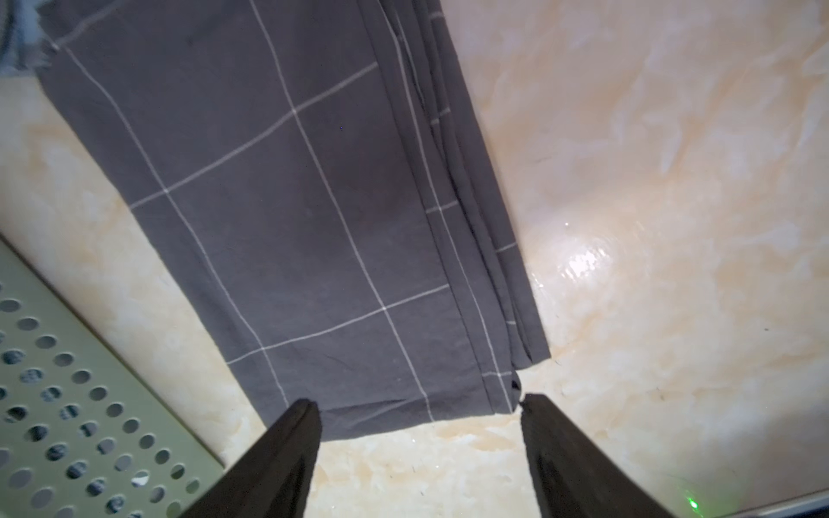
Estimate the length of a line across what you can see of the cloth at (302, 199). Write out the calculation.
Actual size: about 19.5 cm
Endpoints: (155, 247), (482, 142)
Apparent size = sqrt((482 - 155)^2 + (247 - 142)^2) = 343 px
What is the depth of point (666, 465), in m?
0.17
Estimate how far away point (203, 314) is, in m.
0.18
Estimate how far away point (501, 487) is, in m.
0.20
